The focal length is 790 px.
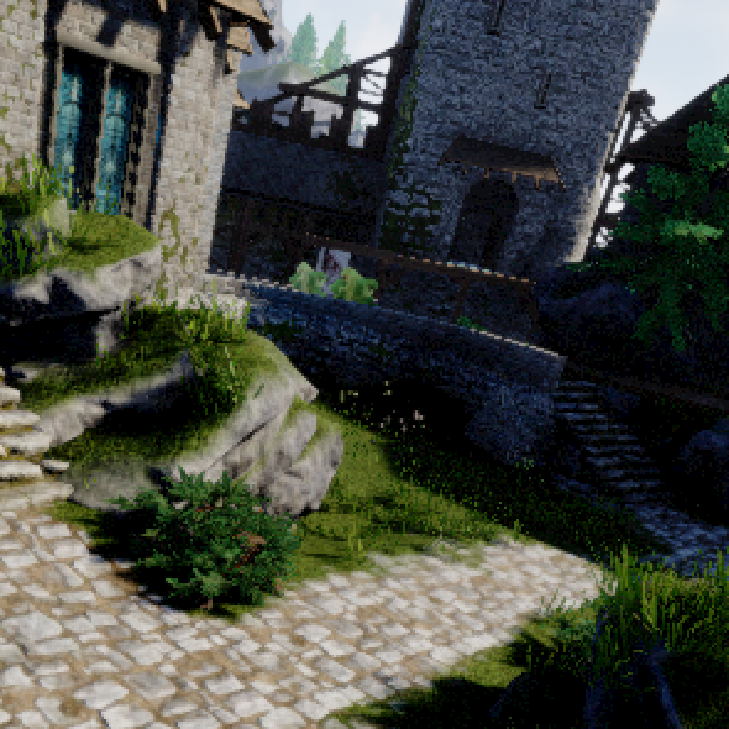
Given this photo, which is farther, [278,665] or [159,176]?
[159,176]

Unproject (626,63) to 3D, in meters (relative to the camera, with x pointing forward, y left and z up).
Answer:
(42.74, -11.50, 13.21)

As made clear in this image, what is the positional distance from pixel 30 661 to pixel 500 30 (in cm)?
4036

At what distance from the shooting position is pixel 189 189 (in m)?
17.5

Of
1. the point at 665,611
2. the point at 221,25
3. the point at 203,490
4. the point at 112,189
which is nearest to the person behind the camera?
the point at 665,611

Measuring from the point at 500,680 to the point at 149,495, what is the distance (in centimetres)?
431

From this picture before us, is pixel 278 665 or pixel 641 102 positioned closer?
pixel 278 665

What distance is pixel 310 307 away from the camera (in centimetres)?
2173

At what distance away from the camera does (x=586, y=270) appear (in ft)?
84.0

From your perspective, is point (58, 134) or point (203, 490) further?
point (58, 134)

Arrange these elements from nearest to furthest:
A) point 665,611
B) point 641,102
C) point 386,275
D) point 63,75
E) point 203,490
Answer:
point 665,611, point 203,490, point 63,75, point 386,275, point 641,102

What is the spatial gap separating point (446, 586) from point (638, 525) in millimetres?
7850

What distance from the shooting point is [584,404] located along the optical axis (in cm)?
2052

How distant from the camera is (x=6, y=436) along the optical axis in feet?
28.9

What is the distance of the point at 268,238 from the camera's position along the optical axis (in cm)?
4371

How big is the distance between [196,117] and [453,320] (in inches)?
986

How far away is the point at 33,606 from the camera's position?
6.65 meters

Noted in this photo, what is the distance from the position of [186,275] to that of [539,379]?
8618mm

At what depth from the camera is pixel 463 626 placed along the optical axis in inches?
371

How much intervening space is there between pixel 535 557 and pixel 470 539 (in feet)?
3.56

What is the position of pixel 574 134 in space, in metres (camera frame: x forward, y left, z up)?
(43.01, -9.49, 10.33)

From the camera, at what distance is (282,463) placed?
1085 centimetres

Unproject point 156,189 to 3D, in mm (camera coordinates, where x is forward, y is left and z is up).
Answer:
(16831, 4344, 3508)
